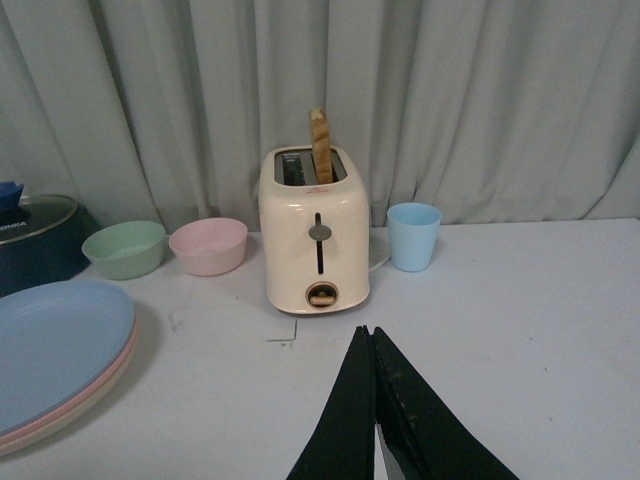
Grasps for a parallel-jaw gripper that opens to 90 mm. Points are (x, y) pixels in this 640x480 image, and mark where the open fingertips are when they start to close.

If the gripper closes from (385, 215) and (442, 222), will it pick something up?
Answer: No

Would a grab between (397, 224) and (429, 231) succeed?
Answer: No

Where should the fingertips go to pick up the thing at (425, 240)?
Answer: [[382, 226], [443, 232]]

